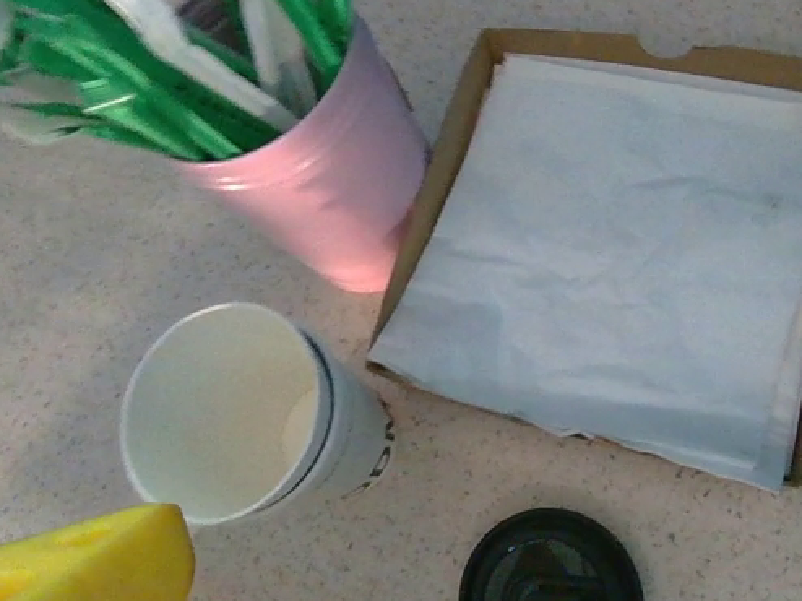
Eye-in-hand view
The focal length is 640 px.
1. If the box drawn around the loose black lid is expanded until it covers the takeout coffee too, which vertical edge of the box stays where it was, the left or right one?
right
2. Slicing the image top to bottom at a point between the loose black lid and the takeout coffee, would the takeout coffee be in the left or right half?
left
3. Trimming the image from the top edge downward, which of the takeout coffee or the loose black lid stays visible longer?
the loose black lid
